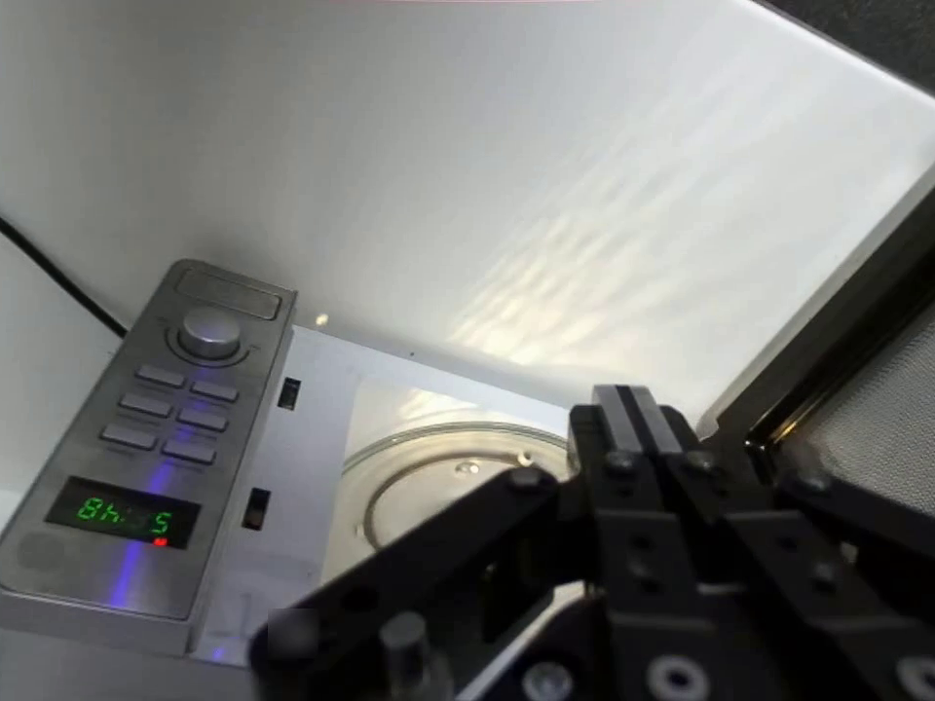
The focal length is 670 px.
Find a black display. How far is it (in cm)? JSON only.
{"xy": [95, 507], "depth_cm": 28.0}
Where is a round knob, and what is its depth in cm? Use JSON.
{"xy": [208, 334], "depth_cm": 36.9}
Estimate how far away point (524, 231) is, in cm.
44.2
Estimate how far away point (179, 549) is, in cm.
28.3
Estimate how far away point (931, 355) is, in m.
0.407
